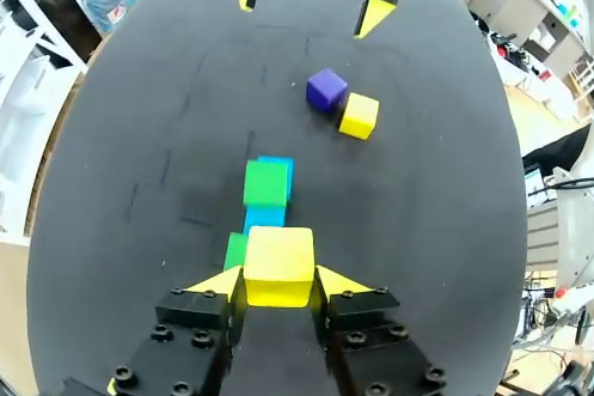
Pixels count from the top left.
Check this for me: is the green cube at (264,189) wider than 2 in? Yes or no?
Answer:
no
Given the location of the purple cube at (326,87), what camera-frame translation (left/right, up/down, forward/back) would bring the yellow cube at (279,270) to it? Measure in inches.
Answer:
right: 1.9, then up: 4.9, then forward: 5.2
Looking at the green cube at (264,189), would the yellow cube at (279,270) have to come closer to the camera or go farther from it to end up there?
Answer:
farther
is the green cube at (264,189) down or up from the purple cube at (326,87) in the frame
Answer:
down
